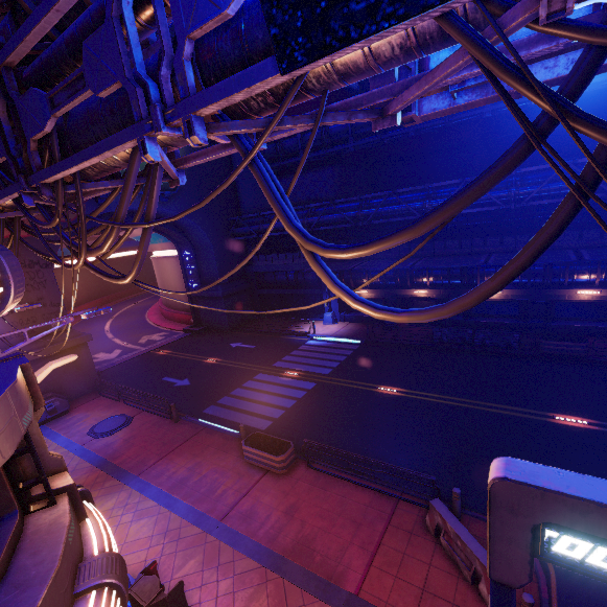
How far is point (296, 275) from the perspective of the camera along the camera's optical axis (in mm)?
32513

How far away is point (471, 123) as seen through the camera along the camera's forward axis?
3130 centimetres

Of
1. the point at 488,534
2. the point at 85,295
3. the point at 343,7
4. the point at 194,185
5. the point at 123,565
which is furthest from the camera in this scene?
the point at 85,295

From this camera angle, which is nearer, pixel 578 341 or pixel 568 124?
pixel 568 124

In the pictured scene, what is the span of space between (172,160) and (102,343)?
1346 inches

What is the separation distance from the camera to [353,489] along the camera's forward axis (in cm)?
1156

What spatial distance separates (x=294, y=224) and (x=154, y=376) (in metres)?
23.5

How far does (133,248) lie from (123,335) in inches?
1451

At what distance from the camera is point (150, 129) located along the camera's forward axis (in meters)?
4.91

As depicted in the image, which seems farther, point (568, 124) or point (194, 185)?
point (194, 185)

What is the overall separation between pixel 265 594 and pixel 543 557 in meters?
8.93

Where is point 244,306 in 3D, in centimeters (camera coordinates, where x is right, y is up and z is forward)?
(-607, -39, 3512)

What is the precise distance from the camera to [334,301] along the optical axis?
100 ft

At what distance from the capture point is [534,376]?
57.3 feet

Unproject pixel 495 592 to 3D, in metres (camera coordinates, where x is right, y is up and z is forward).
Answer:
(1.59, -2.40, 2.67)

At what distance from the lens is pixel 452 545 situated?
28.6 feet

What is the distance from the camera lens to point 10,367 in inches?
199

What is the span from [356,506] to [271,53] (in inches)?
474

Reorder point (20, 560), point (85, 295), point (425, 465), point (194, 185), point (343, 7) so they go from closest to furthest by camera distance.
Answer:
point (343, 7)
point (20, 560)
point (425, 465)
point (194, 185)
point (85, 295)

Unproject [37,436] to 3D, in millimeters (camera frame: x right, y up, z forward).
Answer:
(-4530, -2270, 5719)

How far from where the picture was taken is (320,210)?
2862 cm

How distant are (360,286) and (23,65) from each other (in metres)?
9.84

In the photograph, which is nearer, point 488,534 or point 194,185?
point 488,534
